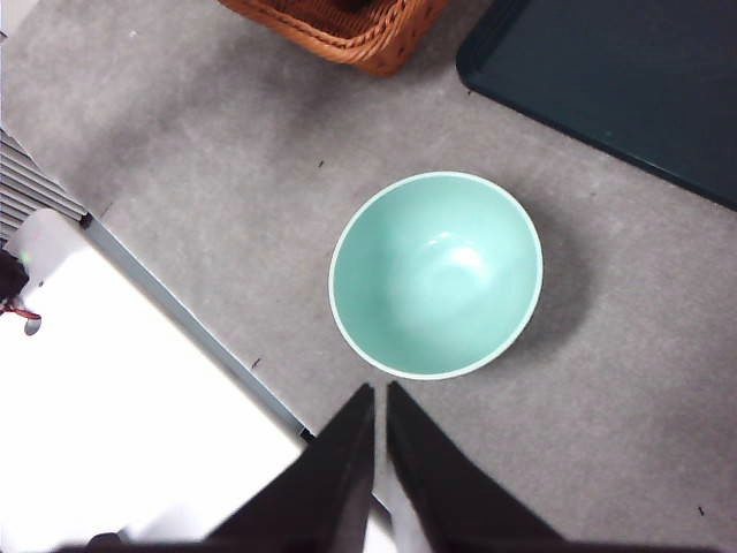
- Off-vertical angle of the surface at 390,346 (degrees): 33
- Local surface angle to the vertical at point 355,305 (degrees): 29
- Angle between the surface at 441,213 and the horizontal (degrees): 64
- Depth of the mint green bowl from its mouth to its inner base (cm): 4.7
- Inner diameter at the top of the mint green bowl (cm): 11.5
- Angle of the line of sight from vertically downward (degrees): 28
